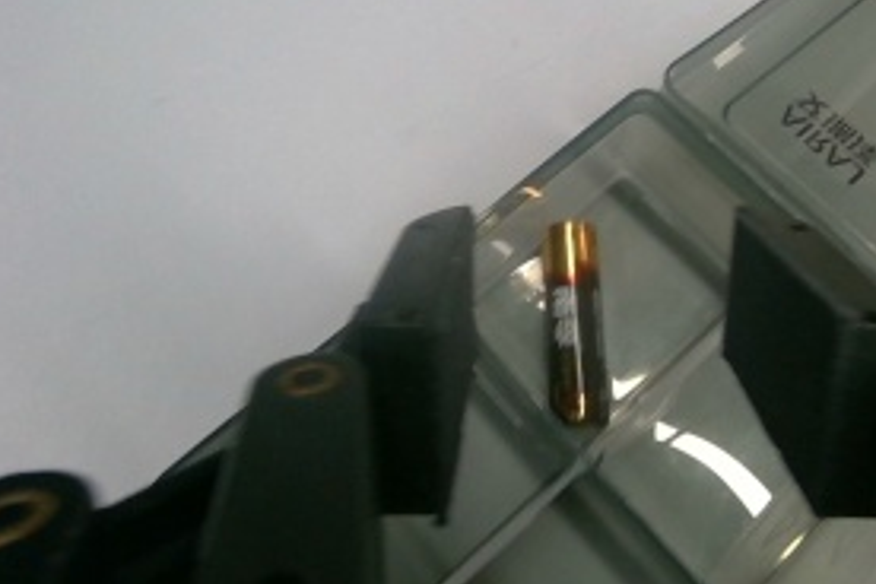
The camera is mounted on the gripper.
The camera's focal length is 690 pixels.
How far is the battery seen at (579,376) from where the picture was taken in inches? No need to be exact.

6 in

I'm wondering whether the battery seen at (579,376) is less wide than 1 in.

yes

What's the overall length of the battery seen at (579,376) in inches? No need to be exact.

2 in

